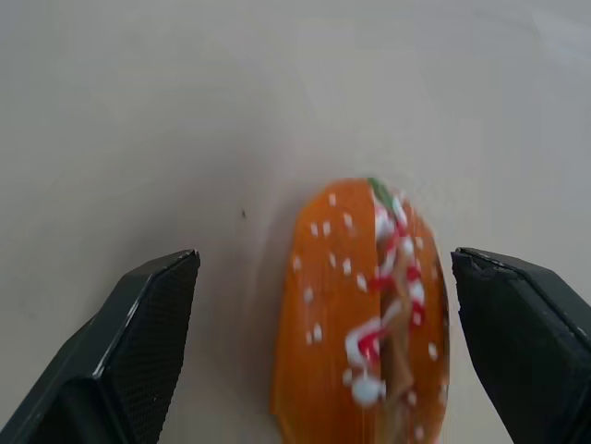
distance camera to the surface at (x=517, y=339) (millimetres) = 68
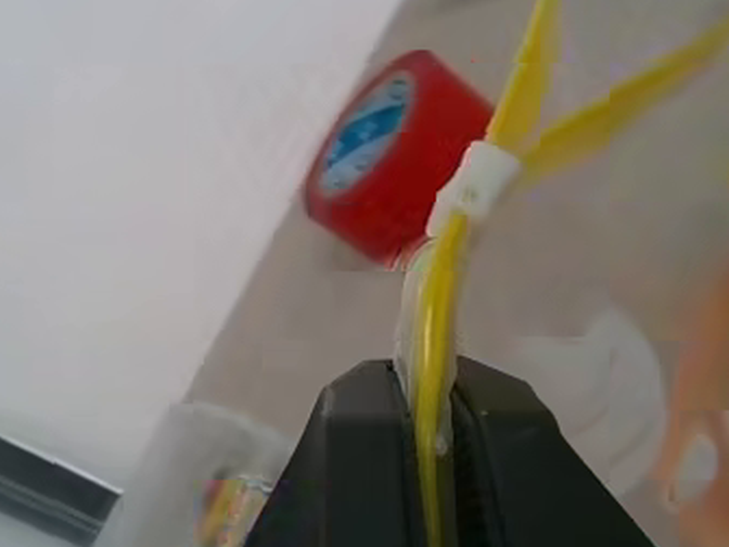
distance camera to the surface at (x=678, y=487) (millimetres) = 237
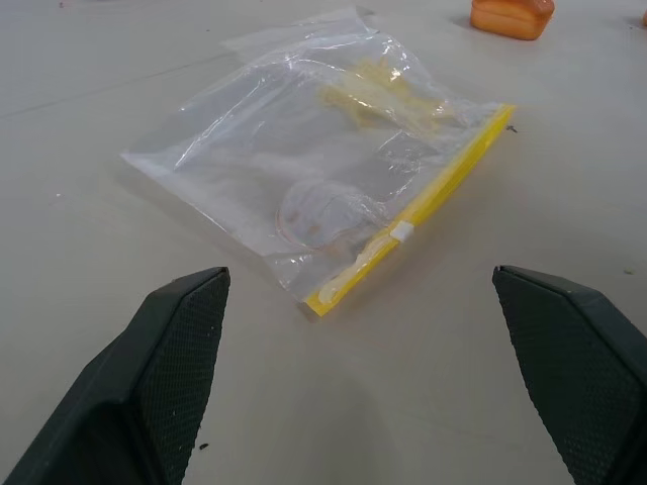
distance camera to the surface at (x=317, y=222) (millimetres) = 189
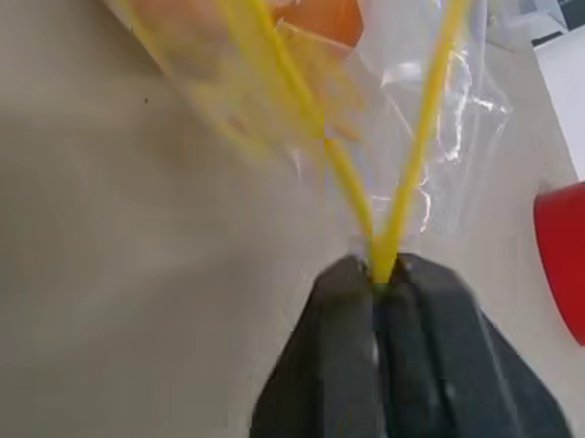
distance camera to the surface at (x=88, y=131) (millimetres) = 117
